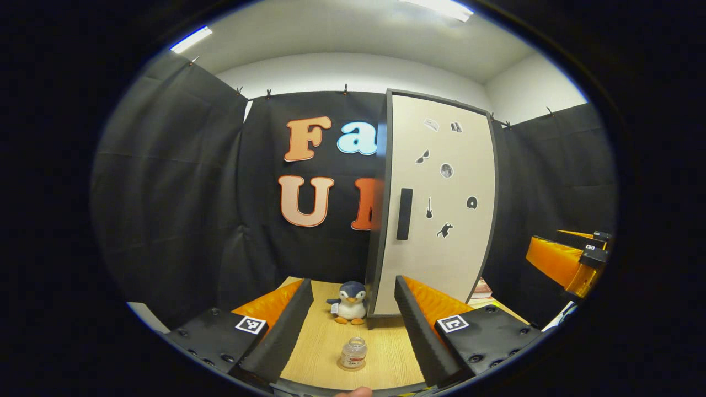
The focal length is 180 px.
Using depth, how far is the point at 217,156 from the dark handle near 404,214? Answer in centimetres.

99.2 centimetres.

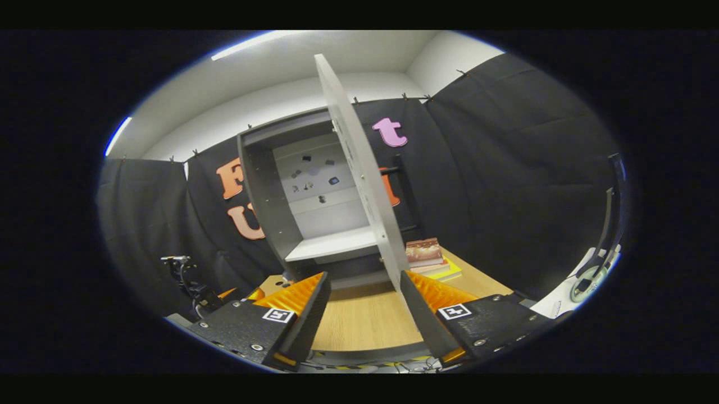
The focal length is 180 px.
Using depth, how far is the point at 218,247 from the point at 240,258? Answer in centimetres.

21.2 centimetres.

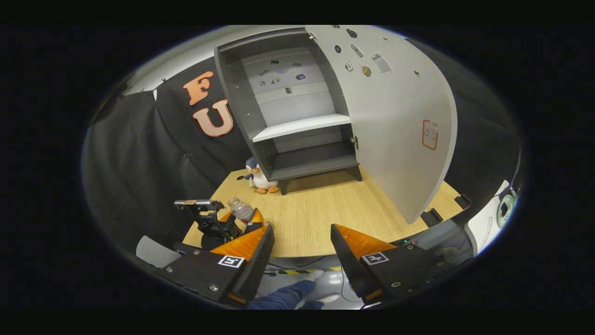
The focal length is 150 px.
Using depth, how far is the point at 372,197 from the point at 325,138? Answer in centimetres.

54.9 centimetres.

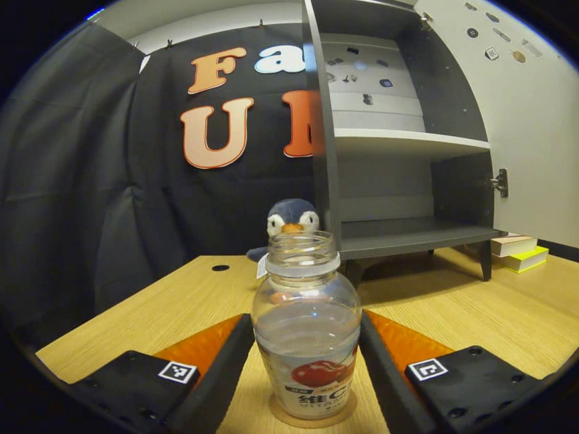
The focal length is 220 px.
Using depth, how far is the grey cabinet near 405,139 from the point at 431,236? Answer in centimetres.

20.1 centimetres.

